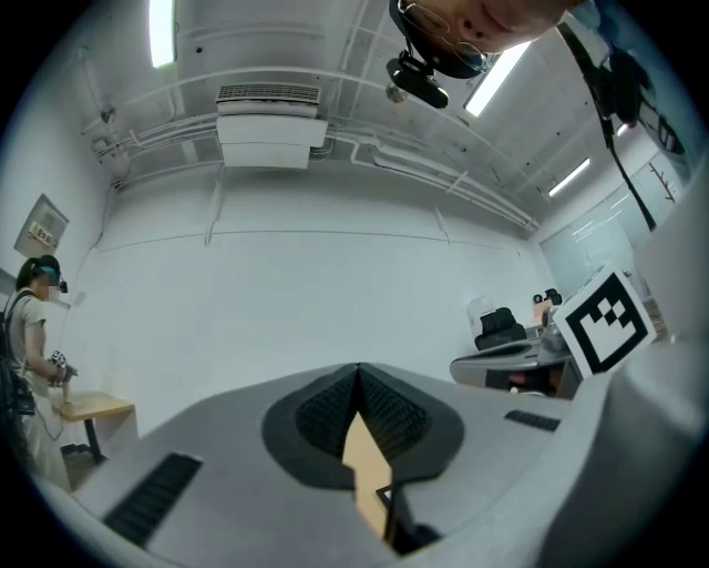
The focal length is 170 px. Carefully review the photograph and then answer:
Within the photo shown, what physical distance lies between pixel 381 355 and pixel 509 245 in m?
3.53

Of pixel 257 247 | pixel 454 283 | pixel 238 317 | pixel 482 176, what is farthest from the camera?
pixel 482 176

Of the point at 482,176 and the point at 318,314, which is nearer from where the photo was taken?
the point at 318,314

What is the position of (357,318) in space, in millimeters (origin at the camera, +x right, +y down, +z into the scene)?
(7, 251, 1168)

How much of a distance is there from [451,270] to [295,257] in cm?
158.6

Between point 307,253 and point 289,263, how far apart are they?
15.8 centimetres

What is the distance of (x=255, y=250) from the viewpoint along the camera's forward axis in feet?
3.65

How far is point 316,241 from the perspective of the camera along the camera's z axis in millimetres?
1301

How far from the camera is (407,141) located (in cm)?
149.6

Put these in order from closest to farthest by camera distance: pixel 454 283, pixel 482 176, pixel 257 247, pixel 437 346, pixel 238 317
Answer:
pixel 238 317
pixel 257 247
pixel 437 346
pixel 454 283
pixel 482 176

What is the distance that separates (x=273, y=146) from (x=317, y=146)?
1.256 feet

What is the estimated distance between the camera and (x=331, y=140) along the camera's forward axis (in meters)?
1.30

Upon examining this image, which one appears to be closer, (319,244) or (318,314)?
(318,314)

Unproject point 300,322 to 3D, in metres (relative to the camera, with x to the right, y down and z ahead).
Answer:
(-0.360, 0.251, 1.040)

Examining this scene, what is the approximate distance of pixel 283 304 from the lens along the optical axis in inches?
41.13

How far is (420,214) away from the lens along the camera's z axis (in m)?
1.90

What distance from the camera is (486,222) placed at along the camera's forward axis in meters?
2.61

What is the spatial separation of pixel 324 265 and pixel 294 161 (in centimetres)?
103.6

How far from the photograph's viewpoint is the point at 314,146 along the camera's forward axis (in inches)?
49.27

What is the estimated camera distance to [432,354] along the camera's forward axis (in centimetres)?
124.2

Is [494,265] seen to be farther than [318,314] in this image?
Yes

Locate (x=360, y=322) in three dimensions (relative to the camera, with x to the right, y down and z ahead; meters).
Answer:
(0.031, 0.275, 1.167)

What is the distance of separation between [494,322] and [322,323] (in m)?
1.35
